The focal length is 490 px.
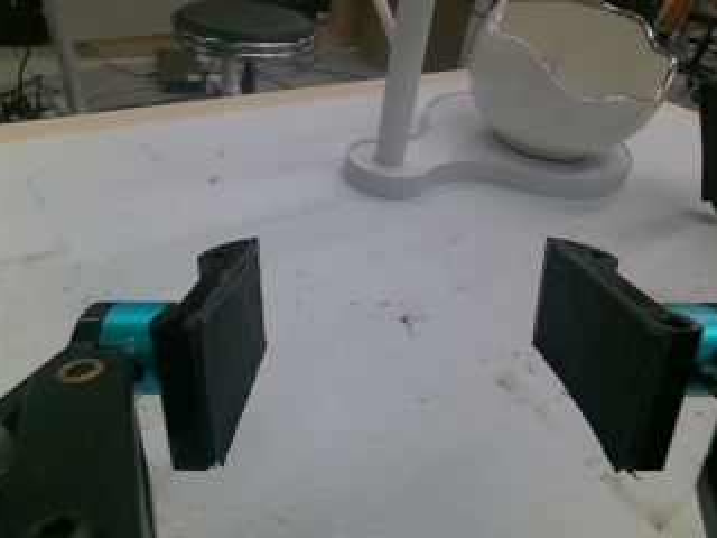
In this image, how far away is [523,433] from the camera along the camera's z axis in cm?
19.0

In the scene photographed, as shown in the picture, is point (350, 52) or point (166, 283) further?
point (350, 52)

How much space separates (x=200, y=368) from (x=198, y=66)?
2.35 metres

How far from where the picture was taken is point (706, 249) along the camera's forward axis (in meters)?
0.32

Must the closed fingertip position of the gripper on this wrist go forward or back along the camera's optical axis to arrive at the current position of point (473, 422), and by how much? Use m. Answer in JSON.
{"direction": "forward", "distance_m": 0.077}

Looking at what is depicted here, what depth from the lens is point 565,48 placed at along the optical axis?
15.13 inches

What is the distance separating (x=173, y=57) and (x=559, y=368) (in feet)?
8.04

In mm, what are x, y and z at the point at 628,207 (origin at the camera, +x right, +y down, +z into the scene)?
(194, -44, 349)

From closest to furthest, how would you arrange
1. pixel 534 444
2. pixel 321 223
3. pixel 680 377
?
1. pixel 680 377
2. pixel 534 444
3. pixel 321 223

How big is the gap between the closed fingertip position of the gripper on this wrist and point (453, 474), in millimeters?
92

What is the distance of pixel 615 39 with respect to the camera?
0.37 m

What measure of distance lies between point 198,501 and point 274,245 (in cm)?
13.7

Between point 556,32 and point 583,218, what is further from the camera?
point 556,32

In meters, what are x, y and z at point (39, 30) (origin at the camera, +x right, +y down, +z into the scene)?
(-1.366, -1.021, 2.064)

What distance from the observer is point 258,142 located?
0.35 metres

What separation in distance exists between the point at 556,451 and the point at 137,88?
88.25 inches

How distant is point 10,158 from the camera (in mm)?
295

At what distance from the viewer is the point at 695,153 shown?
17.83 inches

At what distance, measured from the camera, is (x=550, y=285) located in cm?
11.0

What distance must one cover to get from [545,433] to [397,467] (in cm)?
6.3

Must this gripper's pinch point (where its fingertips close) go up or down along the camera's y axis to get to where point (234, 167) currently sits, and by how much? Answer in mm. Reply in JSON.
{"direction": "up", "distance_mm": 75}

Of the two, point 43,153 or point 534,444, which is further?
point 43,153

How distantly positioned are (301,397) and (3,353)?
117 millimetres

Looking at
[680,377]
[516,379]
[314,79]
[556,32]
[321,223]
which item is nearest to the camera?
[680,377]

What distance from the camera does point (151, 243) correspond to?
250 mm

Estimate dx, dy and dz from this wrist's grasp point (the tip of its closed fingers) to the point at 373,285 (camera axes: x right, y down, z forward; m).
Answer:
(-0.002, 0.001, 0.133)

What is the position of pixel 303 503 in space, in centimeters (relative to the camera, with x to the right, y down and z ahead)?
(-1.8, 7.7, 15.9)
